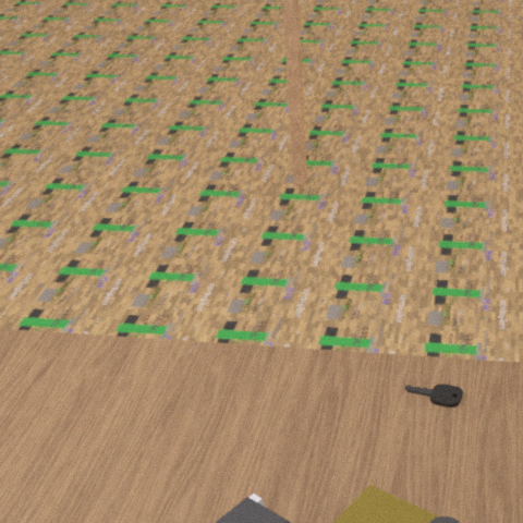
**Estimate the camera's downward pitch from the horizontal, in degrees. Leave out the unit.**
30

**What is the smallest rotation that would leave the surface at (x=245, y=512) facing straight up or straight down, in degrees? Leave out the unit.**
0

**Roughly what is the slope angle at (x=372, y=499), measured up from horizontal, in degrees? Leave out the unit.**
0

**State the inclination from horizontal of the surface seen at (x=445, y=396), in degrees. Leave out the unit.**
0

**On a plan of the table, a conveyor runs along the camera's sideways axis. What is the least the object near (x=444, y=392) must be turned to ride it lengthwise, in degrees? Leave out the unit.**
24

